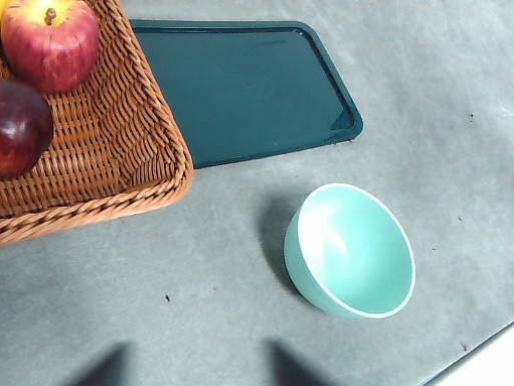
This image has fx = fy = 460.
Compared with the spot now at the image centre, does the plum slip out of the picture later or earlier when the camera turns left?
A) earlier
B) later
B)
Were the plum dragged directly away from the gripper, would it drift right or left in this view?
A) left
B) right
A)
